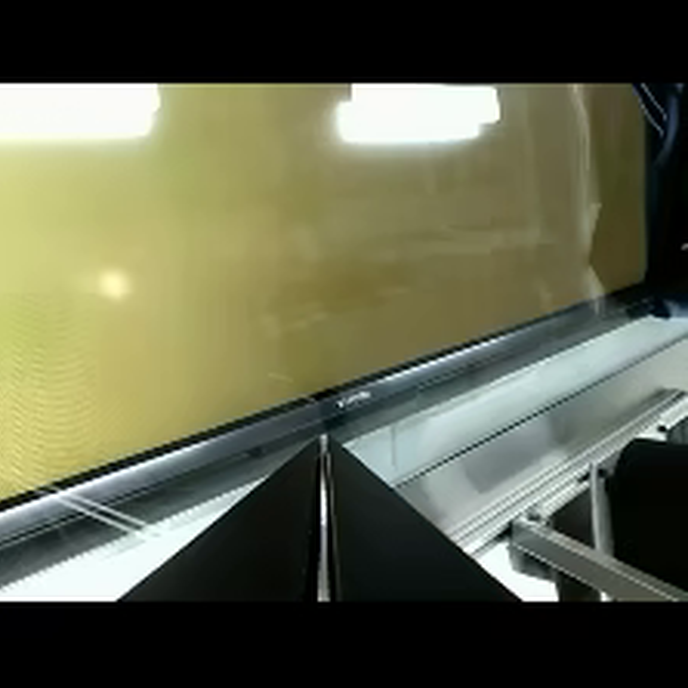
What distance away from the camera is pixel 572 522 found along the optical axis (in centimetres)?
59.9

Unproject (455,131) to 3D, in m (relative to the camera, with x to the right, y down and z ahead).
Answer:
(0.073, -0.140, 0.491)

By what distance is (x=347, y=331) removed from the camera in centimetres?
43.2

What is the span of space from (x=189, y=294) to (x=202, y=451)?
77mm

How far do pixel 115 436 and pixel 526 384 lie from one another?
33.7 centimetres

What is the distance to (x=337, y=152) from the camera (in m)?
0.415

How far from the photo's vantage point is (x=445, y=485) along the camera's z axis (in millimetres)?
495

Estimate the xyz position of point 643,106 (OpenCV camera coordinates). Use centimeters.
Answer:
(27.0, -21.5, 68.2)

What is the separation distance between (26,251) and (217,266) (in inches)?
3.71

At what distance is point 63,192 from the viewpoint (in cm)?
30.4

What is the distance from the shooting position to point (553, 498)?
1.889 ft

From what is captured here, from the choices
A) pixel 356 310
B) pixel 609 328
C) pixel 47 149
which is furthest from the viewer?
pixel 609 328

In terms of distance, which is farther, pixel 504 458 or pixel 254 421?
pixel 504 458

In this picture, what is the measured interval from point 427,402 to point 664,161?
0.394m

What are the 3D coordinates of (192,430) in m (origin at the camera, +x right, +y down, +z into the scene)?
(-0.073, 0.042, 0.357)

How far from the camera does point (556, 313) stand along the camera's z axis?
60.5 cm

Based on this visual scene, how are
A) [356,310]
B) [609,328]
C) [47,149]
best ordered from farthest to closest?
[609,328], [356,310], [47,149]

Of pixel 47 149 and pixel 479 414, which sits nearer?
pixel 47 149

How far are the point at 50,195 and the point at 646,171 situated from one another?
572 millimetres

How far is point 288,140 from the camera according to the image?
388mm

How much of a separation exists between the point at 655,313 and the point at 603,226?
12.9cm

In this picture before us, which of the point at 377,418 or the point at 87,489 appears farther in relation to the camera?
the point at 377,418

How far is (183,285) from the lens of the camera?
0.348 meters
